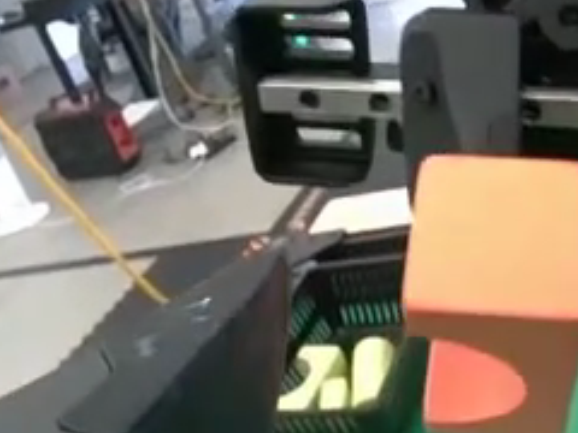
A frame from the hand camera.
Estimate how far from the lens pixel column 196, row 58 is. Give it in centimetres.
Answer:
455.2 cm
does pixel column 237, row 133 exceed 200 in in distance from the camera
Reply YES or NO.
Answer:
NO
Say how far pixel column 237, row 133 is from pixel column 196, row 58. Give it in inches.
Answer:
31.0 in
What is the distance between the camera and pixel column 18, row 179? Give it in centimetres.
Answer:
396.5 cm
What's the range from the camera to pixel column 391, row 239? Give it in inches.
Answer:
25.4 in
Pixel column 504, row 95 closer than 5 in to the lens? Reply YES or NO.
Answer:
NO
